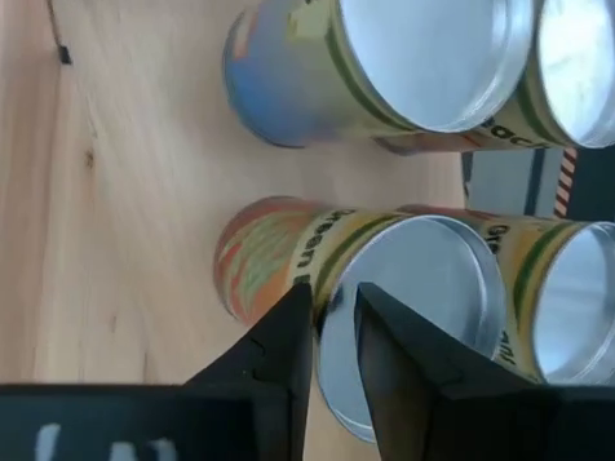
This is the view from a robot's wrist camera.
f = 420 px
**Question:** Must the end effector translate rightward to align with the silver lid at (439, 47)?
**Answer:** yes

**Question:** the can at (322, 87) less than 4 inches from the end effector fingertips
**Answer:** yes

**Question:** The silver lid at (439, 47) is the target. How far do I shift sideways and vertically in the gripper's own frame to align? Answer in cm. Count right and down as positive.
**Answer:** [2.8, -6.3]

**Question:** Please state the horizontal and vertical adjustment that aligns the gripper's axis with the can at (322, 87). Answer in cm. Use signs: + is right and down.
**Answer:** [-0.3, -5.3]

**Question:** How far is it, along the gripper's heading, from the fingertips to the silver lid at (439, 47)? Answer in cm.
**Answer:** 2.8

